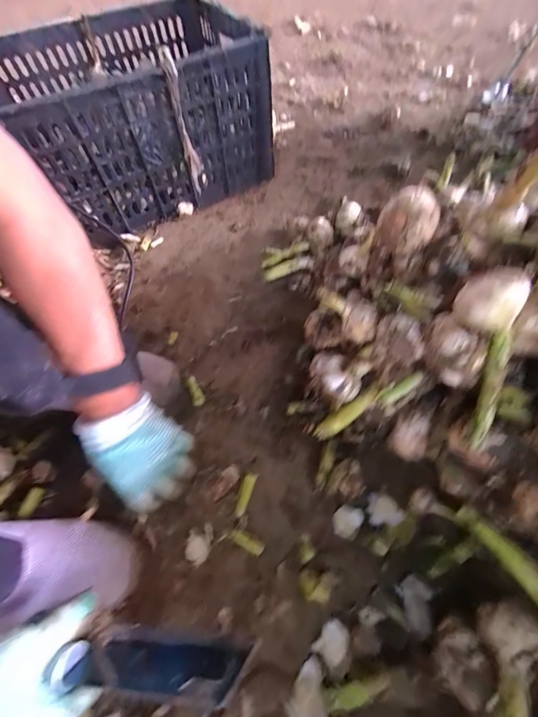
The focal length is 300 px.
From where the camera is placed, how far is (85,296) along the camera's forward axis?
0.842 ft

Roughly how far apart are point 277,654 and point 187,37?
0.978 m

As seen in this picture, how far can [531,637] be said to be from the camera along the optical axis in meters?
0.223

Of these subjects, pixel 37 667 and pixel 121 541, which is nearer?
pixel 37 667

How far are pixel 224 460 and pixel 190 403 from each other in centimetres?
8.9

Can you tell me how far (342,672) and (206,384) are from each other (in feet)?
1.053

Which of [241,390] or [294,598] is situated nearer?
[294,598]

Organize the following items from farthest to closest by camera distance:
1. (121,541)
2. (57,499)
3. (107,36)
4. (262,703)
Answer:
1. (107,36)
2. (57,499)
3. (121,541)
4. (262,703)

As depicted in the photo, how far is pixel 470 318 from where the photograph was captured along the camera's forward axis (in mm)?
217

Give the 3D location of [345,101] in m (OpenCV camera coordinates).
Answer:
(0.204, -0.690, 0.814)

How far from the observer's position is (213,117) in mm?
518

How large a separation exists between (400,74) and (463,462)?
112.2 cm

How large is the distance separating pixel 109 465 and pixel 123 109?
19.29 inches

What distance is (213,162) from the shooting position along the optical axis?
0.583m

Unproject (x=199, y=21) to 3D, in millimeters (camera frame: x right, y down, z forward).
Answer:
(-131, -634, 572)

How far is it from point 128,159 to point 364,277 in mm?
430

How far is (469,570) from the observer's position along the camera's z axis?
36.7 centimetres

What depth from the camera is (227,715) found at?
26.0cm

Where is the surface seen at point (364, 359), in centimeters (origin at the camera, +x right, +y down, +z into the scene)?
(10.2, 0.1, 32.7)

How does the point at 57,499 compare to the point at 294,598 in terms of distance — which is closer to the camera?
the point at 294,598

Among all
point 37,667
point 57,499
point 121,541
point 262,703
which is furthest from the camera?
point 57,499

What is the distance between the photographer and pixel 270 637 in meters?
0.281

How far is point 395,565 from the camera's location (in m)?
0.309
